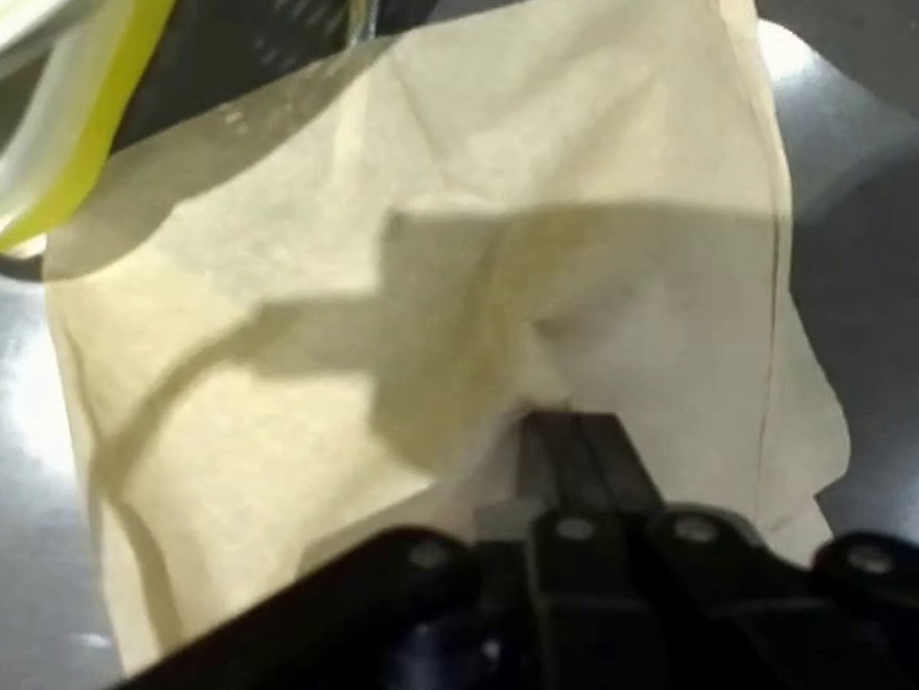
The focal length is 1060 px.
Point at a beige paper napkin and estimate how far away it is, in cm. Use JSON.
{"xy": [455, 238], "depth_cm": 22.0}
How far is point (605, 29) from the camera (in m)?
0.226
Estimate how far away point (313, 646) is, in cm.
10.3
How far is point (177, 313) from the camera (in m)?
0.225
